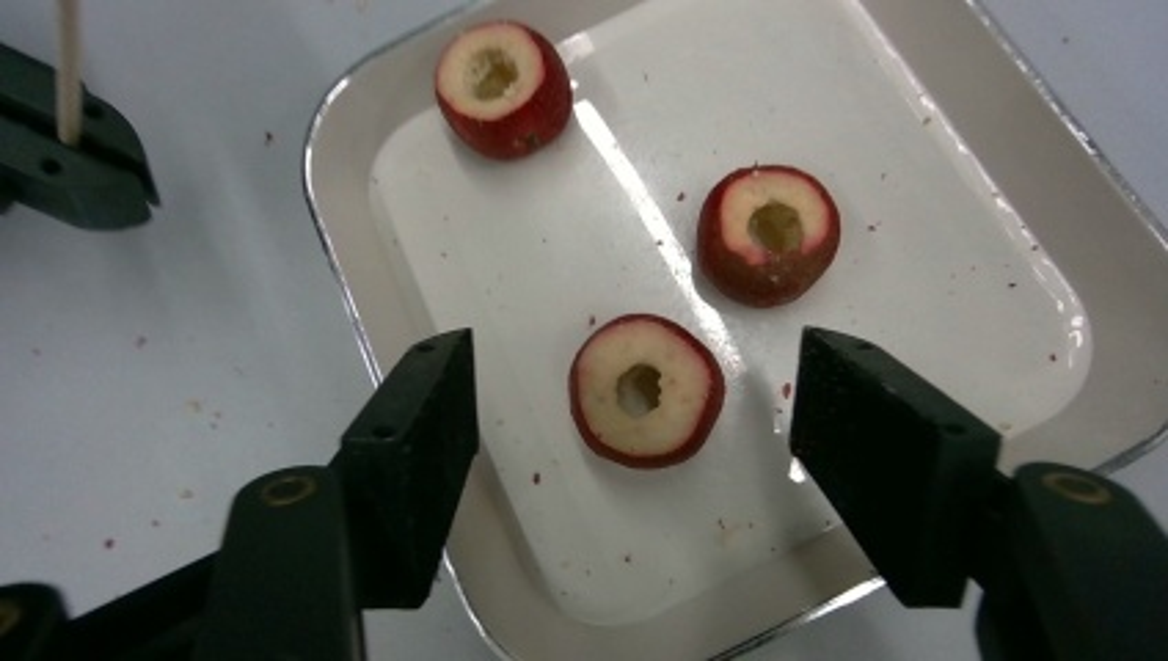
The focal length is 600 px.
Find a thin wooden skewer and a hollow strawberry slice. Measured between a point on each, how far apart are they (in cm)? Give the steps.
Thin wooden skewer: pixel (61, 117), depth ≈ 11.0 cm
Hollow strawberry slice: pixel (645, 381), depth ≈ 11.7 cm
Gap in the image plane ≈ 11.9 cm
Depth gap = 11.7 - 11.0 = 0.7 cm
Total distance = √(gap in the image plane² + depth gap²) = √(11.9² + 0.7²) = 11.9 cm
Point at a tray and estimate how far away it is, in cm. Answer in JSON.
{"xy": [618, 563], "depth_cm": 12.7}
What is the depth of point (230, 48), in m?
0.172
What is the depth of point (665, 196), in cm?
14.3
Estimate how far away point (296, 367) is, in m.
0.148
